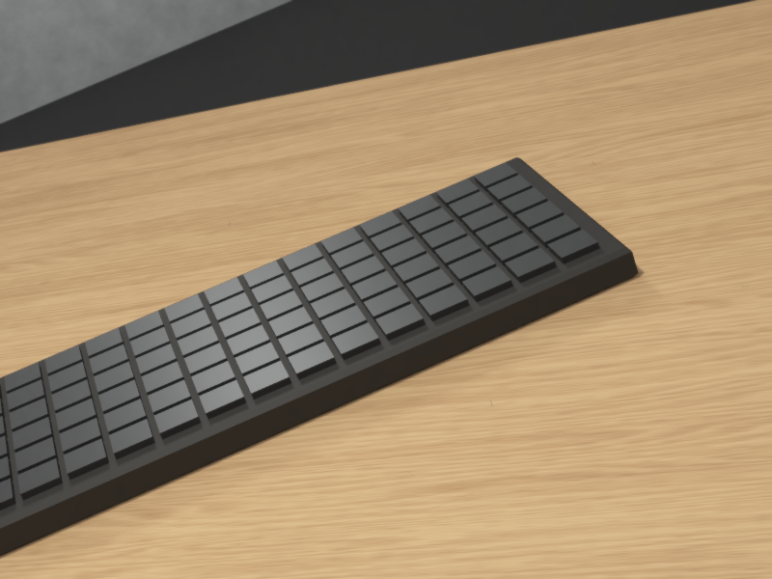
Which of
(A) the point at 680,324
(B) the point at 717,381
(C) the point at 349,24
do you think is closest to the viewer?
(B) the point at 717,381

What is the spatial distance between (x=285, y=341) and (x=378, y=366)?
1.94 inches

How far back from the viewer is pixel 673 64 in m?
0.83

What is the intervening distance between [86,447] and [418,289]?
14.6cm

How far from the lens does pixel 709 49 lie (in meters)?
0.83

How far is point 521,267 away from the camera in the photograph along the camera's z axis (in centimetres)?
64.9

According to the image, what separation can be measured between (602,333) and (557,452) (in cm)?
7.5

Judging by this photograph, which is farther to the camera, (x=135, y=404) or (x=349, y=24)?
(x=349, y=24)

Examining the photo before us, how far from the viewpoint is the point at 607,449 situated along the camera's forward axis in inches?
21.63

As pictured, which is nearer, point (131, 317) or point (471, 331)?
point (471, 331)

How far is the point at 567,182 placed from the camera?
746 millimetres

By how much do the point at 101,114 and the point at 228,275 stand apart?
2.74m

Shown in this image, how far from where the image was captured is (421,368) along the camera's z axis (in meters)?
0.64

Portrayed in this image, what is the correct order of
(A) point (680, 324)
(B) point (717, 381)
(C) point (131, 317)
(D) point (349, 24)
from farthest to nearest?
(D) point (349, 24) → (C) point (131, 317) → (A) point (680, 324) → (B) point (717, 381)

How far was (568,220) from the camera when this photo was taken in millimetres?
672

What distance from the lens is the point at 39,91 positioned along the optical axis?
363.5 centimetres

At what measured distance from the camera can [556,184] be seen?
0.75 meters

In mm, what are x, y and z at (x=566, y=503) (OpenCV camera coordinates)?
(59, 69, 530)

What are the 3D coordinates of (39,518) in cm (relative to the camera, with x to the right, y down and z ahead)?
(-13.0, 8.6, 61.4)

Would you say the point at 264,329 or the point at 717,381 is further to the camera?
the point at 264,329

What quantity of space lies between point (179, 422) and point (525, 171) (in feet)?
0.68

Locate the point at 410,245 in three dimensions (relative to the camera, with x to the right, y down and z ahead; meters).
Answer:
(0.011, -0.019, 0.701)

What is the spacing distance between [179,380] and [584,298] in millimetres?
166
